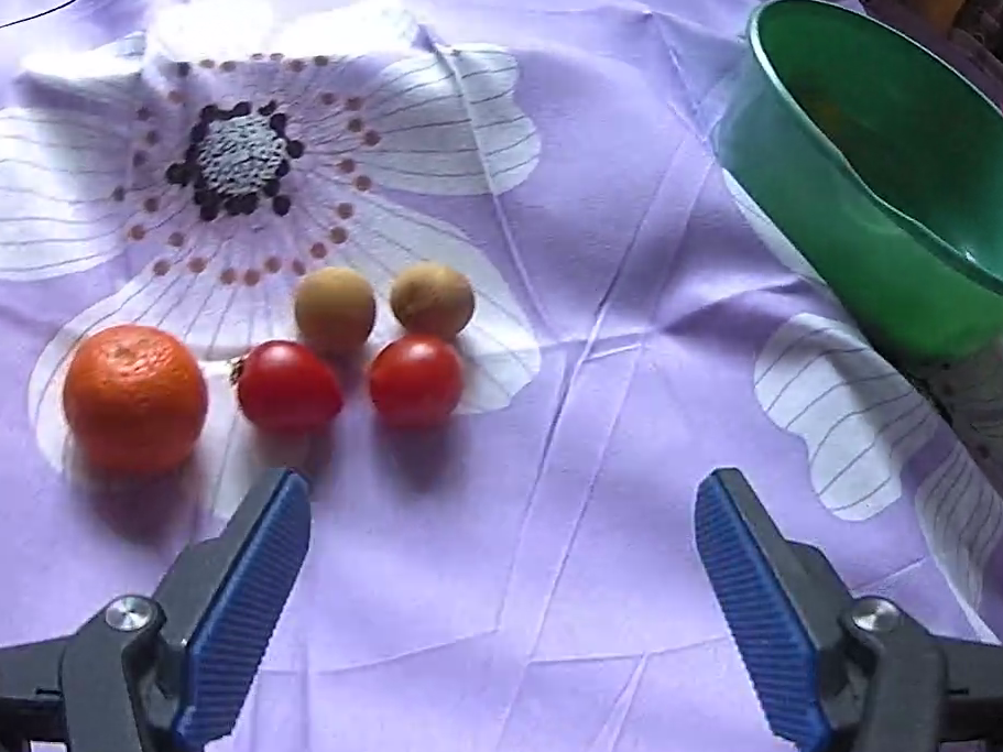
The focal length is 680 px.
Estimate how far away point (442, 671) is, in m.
0.150
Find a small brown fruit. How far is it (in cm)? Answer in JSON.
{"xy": [432, 298], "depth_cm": 20.7}
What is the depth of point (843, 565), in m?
0.177
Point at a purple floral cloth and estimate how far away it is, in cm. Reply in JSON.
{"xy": [10, 124], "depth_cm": 19.3}
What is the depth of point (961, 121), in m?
0.323
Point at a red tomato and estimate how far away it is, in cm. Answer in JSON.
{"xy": [413, 378], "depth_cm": 19.0}
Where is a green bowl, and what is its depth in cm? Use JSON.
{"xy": [879, 160], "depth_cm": 35.6}
